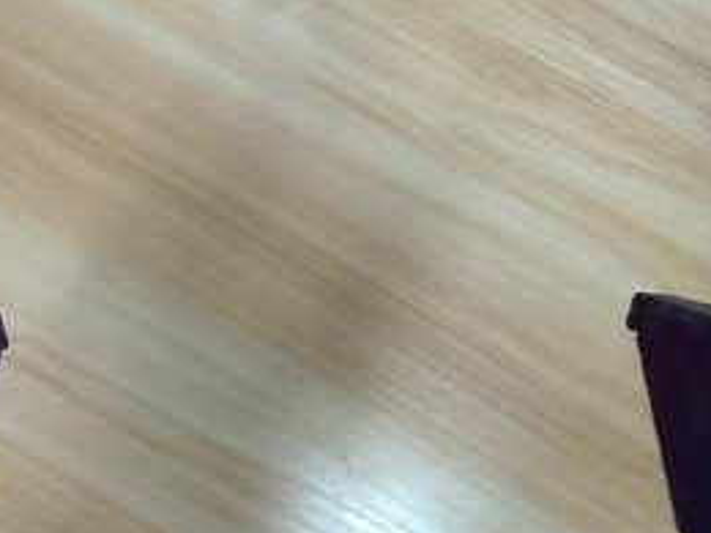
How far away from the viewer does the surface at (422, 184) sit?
Depth: 31.7cm.
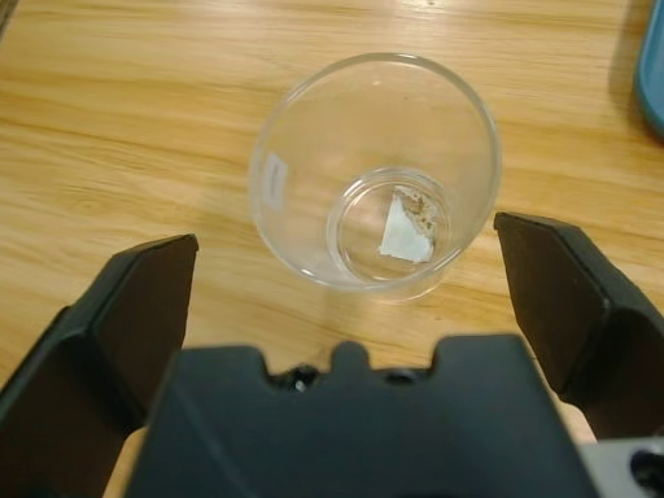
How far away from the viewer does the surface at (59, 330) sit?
Depth: 7.4cm.
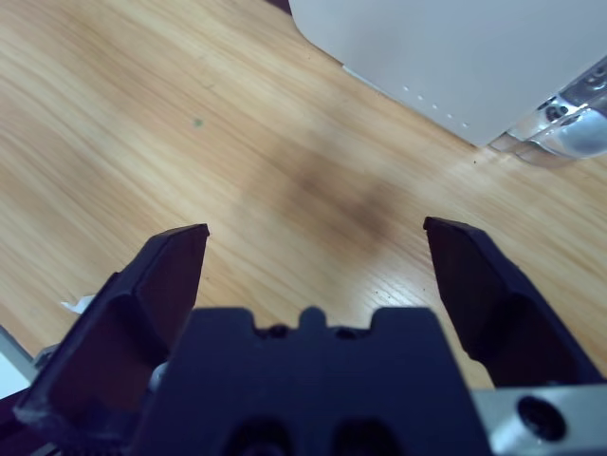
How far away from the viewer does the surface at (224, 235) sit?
Depth: 23.9cm.
